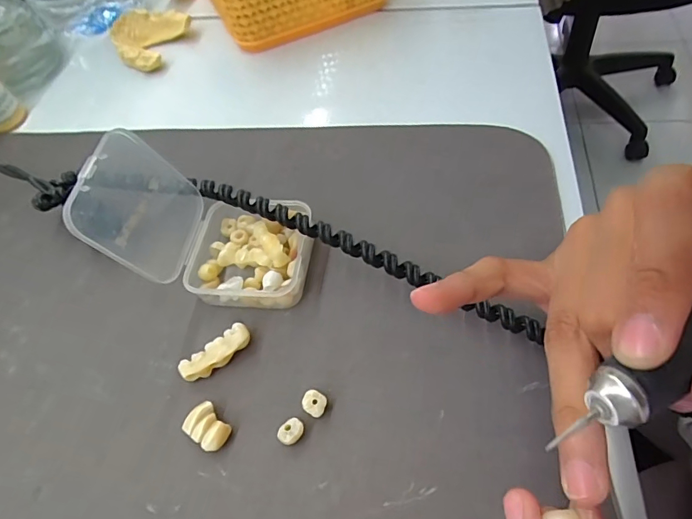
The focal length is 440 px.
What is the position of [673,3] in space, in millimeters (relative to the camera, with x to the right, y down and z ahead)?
(685, -535, 863)

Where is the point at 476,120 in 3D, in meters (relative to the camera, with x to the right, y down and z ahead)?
(0.116, -0.123, 0.382)

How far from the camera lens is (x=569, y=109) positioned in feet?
4.35

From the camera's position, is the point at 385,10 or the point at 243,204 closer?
the point at 243,204

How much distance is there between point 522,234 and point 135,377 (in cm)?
19.7

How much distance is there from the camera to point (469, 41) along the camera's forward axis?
34.0 cm

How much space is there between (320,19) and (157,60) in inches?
4.85

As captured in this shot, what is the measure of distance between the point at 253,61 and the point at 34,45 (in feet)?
0.53

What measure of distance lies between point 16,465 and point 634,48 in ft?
5.82

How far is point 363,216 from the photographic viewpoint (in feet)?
0.81

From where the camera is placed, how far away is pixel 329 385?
197mm

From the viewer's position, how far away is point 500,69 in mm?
348

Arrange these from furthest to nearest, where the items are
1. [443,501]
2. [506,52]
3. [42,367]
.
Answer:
[506,52] > [42,367] > [443,501]

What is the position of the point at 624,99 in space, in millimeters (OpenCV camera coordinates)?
(838, -481, 1255)

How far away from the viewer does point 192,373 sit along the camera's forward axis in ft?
0.67

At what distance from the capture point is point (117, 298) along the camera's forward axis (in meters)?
0.24

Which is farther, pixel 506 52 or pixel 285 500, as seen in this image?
pixel 506 52

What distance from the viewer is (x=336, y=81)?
387mm

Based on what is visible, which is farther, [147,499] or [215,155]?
[215,155]

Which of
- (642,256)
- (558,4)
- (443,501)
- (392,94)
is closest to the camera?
(642,256)

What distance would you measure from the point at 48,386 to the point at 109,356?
0.03 metres

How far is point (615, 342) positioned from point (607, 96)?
139.2 cm

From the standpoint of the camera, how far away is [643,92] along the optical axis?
4.094 ft
